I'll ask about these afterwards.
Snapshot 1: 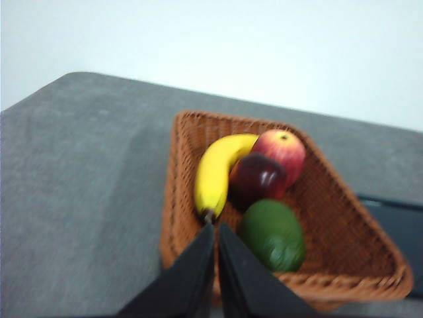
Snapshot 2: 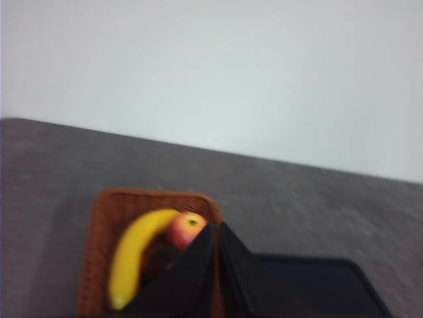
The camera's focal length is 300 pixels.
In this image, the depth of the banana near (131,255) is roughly 39.2 cm.
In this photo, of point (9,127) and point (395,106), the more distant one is point (395,106).
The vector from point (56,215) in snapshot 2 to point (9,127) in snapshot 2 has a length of 29.9 cm.
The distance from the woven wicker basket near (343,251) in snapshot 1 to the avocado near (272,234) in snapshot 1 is 8.8 cm.
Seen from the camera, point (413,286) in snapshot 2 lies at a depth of 57.2 cm.
